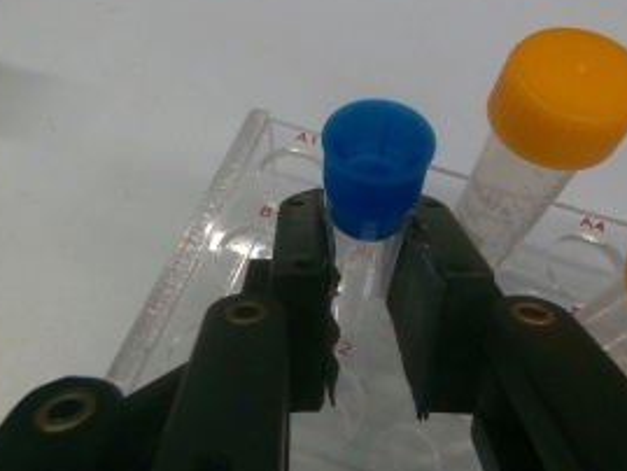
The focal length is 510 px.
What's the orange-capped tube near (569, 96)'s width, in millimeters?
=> I'd estimate 18 millimeters.
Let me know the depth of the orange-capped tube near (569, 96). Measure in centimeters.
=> Roughly 7.3 centimeters.
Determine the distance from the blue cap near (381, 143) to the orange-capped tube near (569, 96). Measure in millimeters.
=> Just about 30 millimeters.
